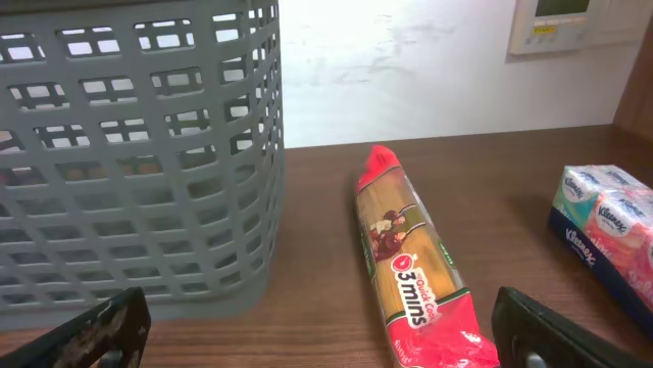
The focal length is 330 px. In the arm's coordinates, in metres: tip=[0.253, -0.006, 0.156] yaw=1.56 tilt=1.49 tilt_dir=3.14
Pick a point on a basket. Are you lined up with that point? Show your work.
Basket: pixel (123, 236)
Going straight down, the gripper lands: below the picture
Error right in the picture ~ -0.147 m
Error up in the picture ~ 0.117 m
Picture right, in the arm's axes = (cos(yaw), sin(yaw)) = (cos(1.56), sin(1.56)) = (0.011, 1.000)
Picture up, in the arm's axes = (-sin(yaw), cos(yaw)) = (-1.000, 0.011)
Move = error right * picture right + error up * picture up = -0.147 * (0.011, 1.000) + 0.117 * (-1.000, 0.011) = (-0.119, -0.146) m
Target = tip + move = (0.253, -0.006) + (-0.119, -0.146) = (0.134, -0.152) m
Distance to move = sqrt((-0.119)**2 + (-0.146)**2) = 0.188 m
Lined up (within 0.02 m)? 0.188 >= 0.02, so no
